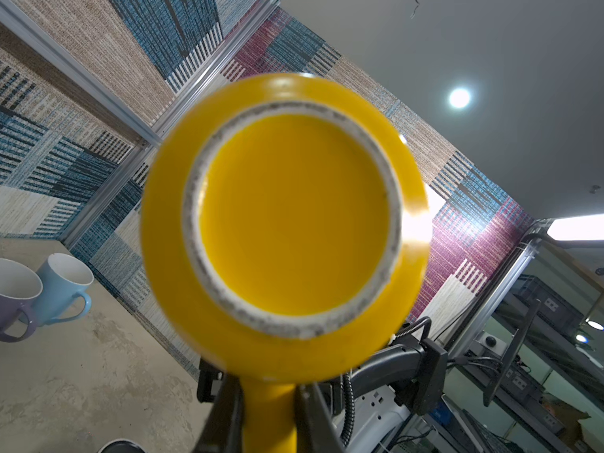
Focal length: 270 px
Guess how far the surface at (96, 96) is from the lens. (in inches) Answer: 18.7 inches.
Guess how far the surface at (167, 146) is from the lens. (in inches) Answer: 2.5 inches.
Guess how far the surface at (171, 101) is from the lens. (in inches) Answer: 29.2 inches.
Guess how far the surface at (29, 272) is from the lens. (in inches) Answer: 15.6 inches.
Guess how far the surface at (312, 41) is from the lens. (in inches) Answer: 32.3 inches.
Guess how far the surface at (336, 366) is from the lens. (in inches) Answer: 2.6 inches.
